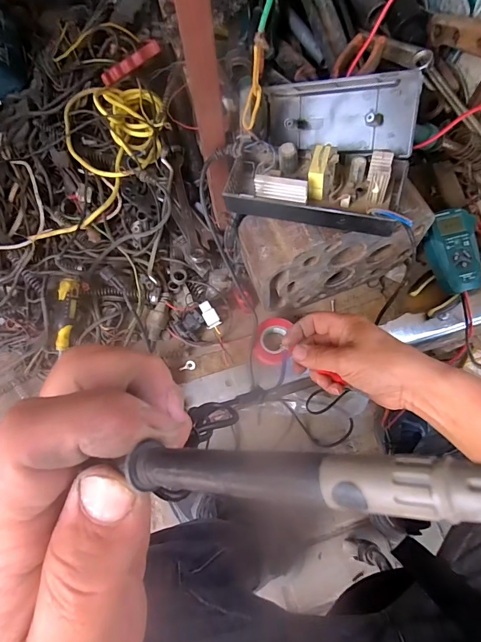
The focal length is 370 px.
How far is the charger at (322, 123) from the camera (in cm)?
38.8
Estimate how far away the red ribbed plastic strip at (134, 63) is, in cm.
54.3
